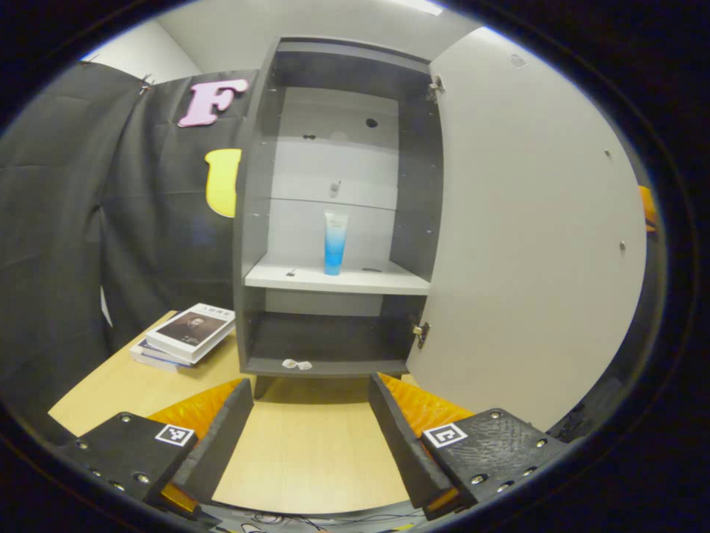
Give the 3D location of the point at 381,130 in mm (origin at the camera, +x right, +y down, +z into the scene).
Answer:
(100, -451, 591)

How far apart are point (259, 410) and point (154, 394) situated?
0.26 metres

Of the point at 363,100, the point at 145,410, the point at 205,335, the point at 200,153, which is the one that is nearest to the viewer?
the point at 145,410

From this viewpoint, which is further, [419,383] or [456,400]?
[419,383]

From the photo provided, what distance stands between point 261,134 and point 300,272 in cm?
30.0

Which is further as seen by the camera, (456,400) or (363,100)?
(363,100)

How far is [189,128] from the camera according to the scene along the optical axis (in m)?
0.61

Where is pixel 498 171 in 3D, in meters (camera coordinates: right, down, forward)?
(0.199, -0.140, 0.248)

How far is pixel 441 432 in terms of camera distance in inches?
2.67

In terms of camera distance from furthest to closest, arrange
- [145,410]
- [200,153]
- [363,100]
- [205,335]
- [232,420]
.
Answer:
[200,153]
[363,100]
[205,335]
[145,410]
[232,420]

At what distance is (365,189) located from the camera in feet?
2.02

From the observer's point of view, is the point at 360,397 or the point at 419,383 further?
the point at 360,397

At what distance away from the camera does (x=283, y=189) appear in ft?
1.85

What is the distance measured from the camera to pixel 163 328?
17.25 inches

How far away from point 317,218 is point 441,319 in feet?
1.37

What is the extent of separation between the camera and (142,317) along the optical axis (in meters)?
0.65

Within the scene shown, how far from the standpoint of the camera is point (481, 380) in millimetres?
247

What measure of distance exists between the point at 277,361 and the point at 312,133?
646 millimetres

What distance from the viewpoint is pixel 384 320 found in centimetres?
62.8

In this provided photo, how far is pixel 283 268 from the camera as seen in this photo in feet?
1.43

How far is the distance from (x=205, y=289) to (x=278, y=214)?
0.45m

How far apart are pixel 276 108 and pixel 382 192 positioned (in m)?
0.38

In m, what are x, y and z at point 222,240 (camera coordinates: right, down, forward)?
(-0.448, -0.103, 0.715)
